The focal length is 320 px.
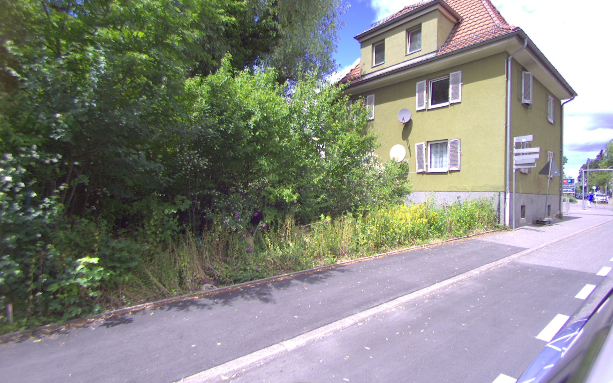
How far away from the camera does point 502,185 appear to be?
469 inches

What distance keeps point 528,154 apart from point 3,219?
46.0 feet

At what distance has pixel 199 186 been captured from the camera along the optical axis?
6.19 m

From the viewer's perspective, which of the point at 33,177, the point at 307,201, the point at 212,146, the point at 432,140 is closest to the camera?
the point at 33,177

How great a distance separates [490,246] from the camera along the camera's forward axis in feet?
27.1

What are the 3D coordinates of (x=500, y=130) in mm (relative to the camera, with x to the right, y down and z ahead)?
(7504, -2102, 12030)

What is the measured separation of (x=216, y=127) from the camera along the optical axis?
5.77 metres

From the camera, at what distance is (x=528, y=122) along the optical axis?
44.2 ft

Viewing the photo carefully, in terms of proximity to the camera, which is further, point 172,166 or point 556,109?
point 556,109

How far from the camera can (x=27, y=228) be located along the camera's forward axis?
3323 mm

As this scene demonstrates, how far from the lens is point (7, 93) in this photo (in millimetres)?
3301

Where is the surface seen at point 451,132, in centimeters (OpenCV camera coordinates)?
(631, -227, 1343)

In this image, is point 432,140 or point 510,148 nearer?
point 510,148

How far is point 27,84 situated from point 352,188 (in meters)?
6.48

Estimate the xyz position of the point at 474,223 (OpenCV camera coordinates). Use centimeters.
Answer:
(578, 116, 1067)

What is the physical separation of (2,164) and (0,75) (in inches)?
44.7

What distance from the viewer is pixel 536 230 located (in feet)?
38.1

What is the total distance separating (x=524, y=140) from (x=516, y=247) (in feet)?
22.5

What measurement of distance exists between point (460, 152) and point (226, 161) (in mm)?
10654

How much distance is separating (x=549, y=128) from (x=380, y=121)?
8.26 meters

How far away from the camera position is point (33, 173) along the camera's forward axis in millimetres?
3666

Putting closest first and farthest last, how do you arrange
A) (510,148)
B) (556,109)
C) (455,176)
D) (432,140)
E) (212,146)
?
(212,146), (510,148), (455,176), (432,140), (556,109)
